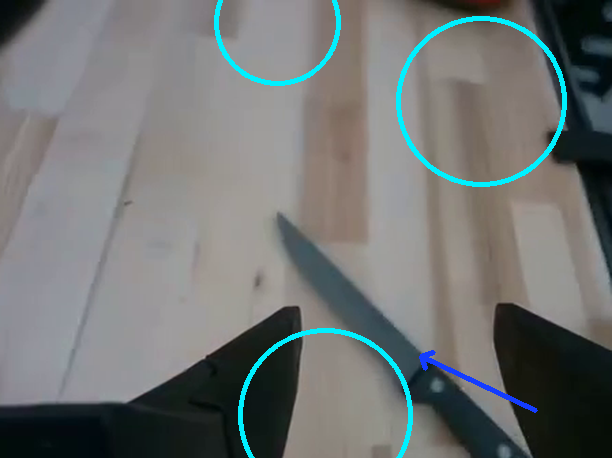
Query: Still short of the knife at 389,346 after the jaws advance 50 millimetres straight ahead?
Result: Yes
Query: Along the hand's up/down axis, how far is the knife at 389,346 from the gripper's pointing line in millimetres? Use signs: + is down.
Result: 64
